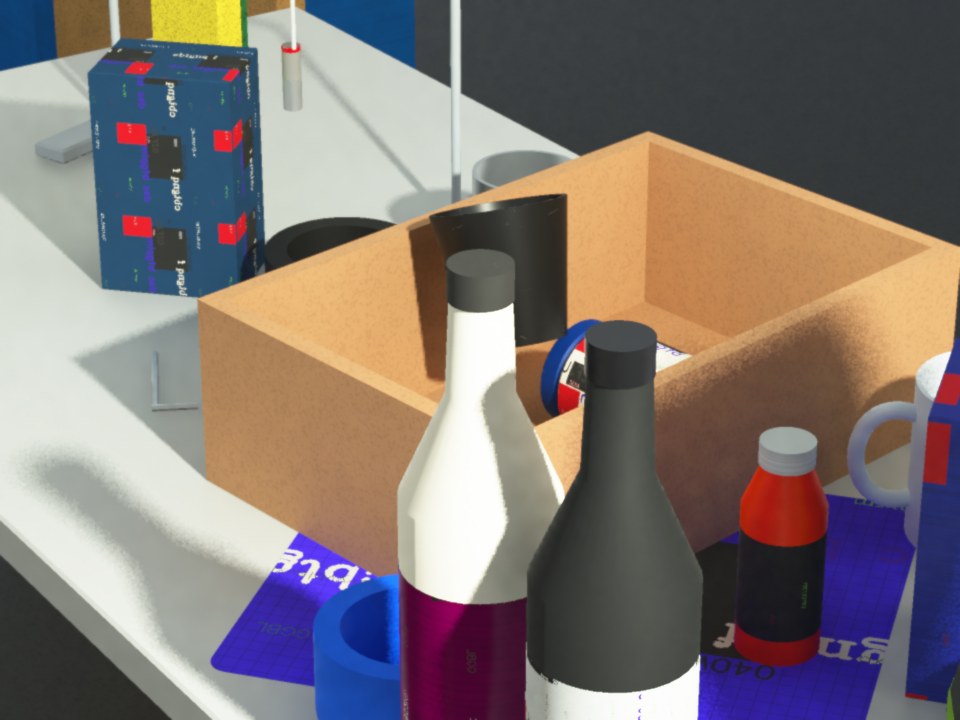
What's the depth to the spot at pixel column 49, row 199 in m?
2.02m
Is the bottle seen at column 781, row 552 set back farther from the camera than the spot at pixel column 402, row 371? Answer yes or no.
no
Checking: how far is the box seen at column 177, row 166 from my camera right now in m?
1.83m
